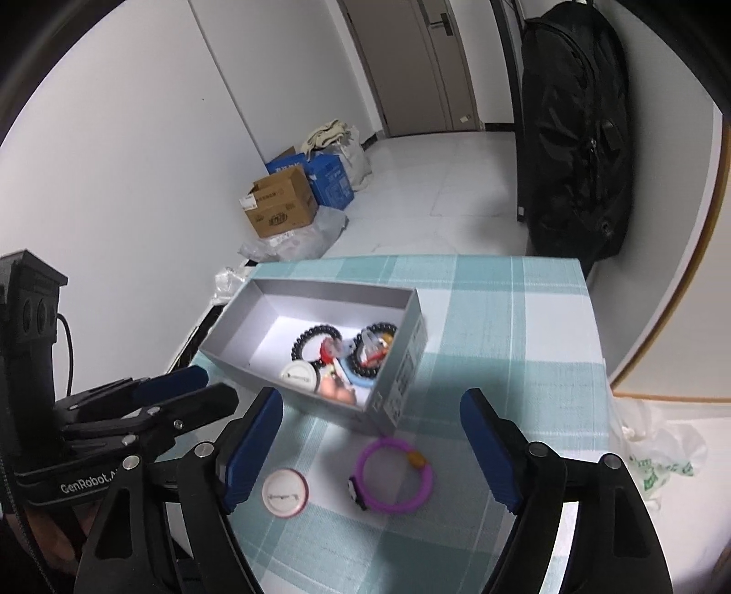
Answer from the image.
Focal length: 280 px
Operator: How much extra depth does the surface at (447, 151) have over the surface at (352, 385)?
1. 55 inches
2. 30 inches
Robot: 1
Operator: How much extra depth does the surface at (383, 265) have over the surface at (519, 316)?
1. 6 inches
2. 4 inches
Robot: 2
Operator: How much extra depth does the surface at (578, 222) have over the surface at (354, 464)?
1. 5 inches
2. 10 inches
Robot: 1
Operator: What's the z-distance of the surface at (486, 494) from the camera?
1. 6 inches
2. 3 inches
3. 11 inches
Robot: 1
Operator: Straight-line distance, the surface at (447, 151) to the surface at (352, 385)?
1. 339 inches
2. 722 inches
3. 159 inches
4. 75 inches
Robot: 4
